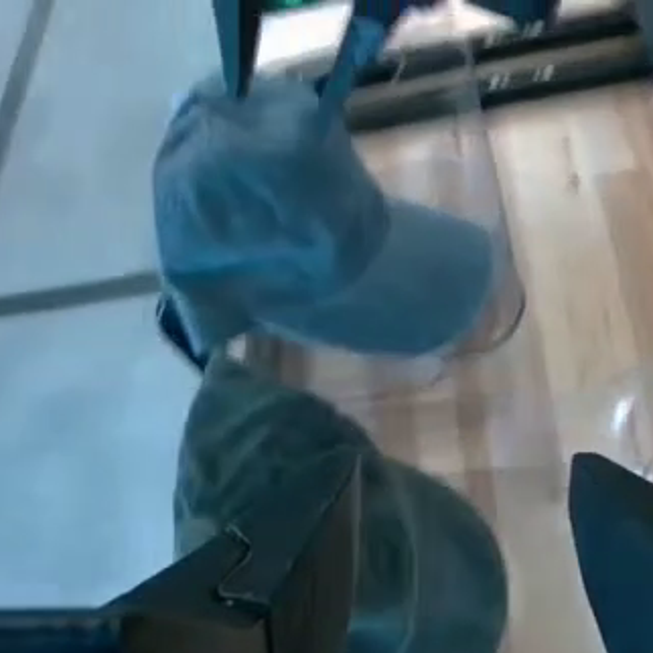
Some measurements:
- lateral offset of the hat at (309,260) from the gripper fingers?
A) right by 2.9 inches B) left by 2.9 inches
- B
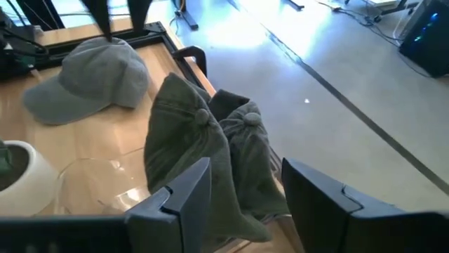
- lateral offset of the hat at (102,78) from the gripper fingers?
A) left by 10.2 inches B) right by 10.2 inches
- A
